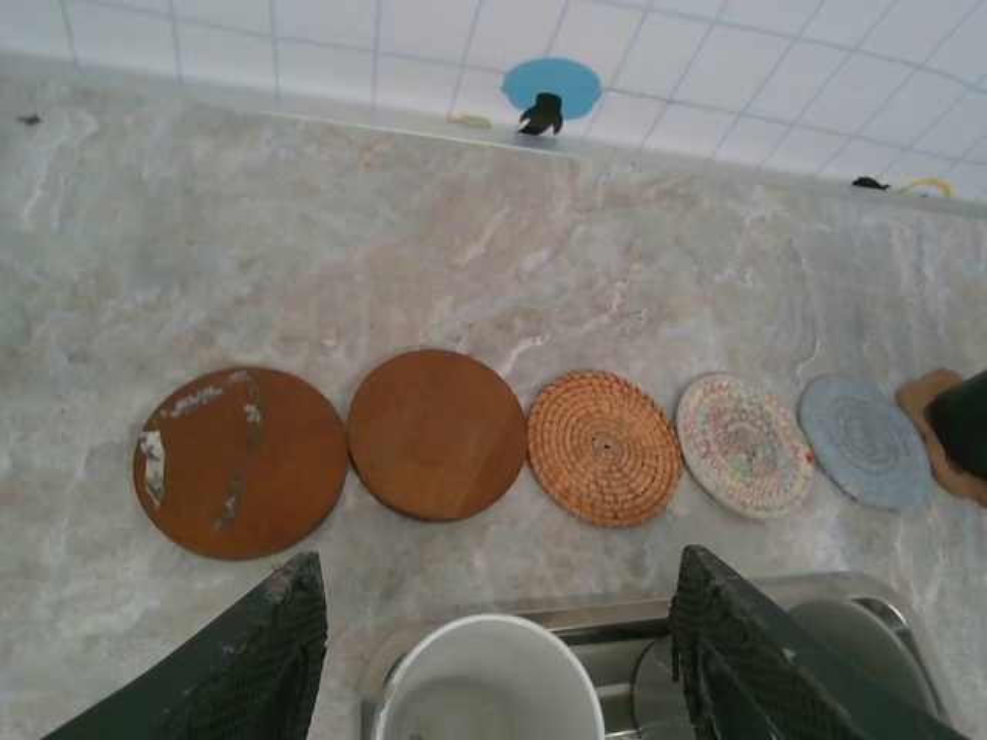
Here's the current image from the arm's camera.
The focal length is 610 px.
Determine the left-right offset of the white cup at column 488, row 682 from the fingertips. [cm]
left 0.4

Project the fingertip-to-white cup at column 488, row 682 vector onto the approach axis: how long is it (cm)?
12.5

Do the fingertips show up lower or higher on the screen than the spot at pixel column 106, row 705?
higher

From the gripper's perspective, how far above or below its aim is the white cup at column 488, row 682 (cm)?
down 20.2

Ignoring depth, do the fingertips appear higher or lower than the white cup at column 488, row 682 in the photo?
higher

